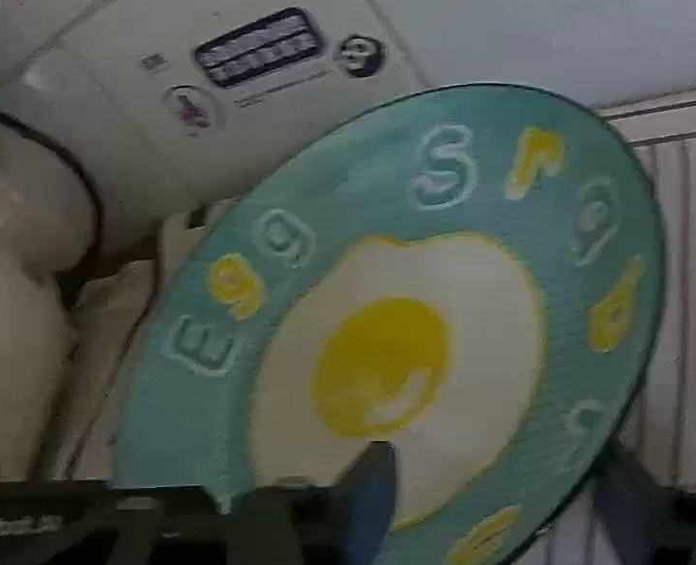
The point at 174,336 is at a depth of 229 mm.
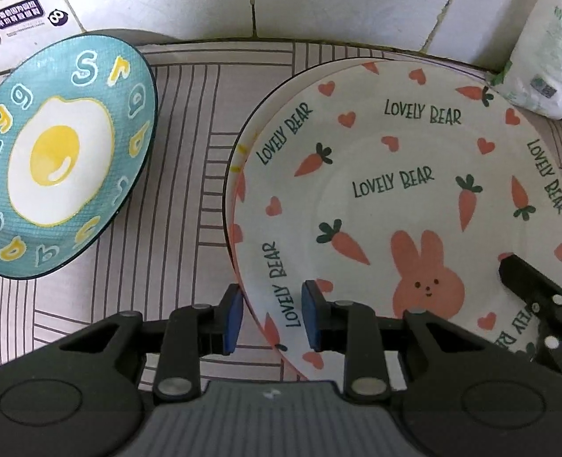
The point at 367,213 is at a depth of 197 mm.
